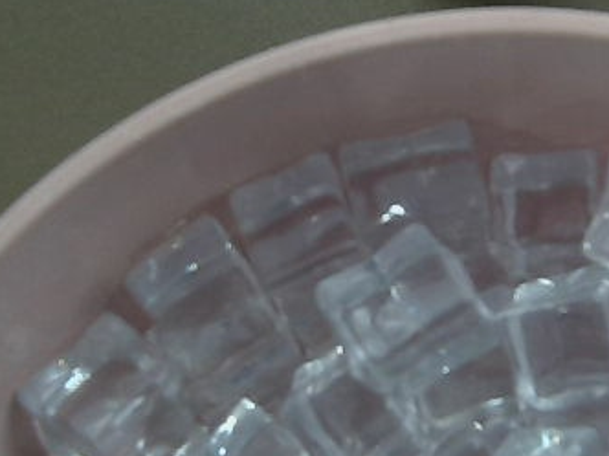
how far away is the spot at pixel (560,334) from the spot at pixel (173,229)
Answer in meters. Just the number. 0.07
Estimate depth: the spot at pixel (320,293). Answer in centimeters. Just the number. 16
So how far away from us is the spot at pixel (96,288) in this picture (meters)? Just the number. 0.15
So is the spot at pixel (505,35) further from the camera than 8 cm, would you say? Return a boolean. true
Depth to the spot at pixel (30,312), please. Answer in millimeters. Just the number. 136
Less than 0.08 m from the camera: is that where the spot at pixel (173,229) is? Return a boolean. false
